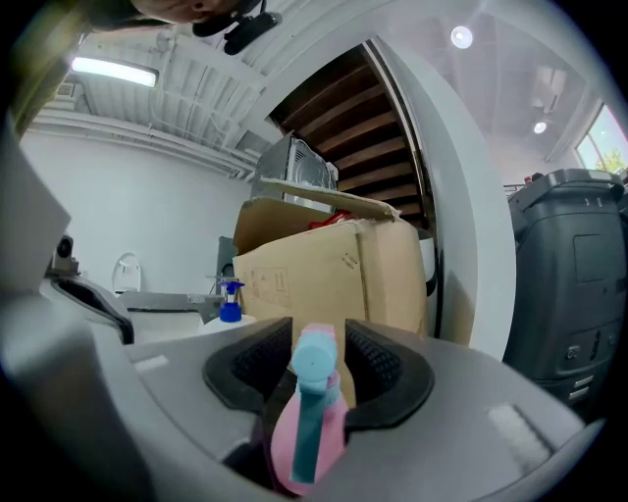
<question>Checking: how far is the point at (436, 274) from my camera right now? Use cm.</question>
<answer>87.8</answer>
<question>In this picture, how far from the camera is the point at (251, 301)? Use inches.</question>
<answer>14.1</answer>
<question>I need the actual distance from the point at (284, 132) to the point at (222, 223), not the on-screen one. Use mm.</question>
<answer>1643</answer>
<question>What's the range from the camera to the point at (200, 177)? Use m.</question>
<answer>1.905</answer>
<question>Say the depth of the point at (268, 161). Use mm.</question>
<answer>1026</answer>
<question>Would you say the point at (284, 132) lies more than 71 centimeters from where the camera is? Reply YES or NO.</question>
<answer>YES</answer>
